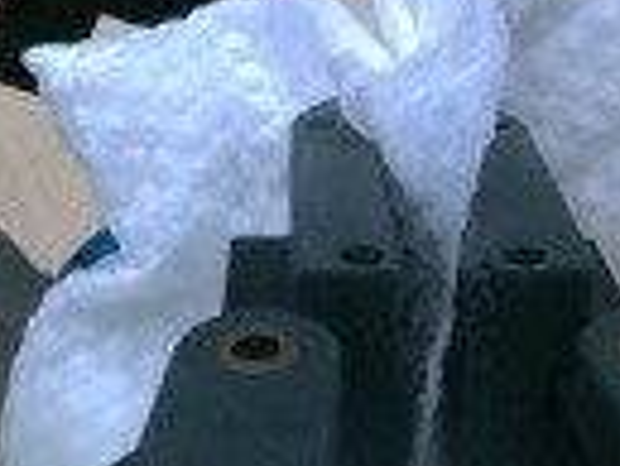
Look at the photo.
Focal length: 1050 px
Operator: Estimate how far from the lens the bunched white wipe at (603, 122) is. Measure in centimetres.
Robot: 9.9
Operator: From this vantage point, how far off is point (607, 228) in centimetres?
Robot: 9.8
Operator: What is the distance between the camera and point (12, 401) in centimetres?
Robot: 9.5
